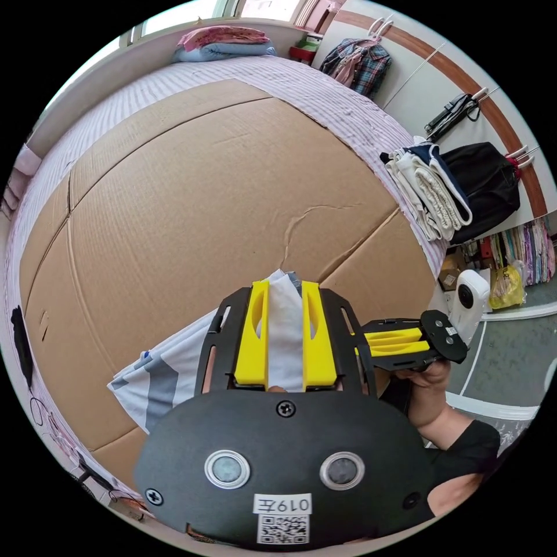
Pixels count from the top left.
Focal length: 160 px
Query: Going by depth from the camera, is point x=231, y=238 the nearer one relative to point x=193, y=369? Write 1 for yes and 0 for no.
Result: 0
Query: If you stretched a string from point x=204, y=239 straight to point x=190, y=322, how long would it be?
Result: 16.4 cm
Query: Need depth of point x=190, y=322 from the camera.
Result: 27.2 cm
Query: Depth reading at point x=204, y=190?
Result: 30.9 cm
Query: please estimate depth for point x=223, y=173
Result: 32.2 cm
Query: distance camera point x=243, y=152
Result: 34.1 cm
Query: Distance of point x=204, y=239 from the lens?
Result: 29.8 cm
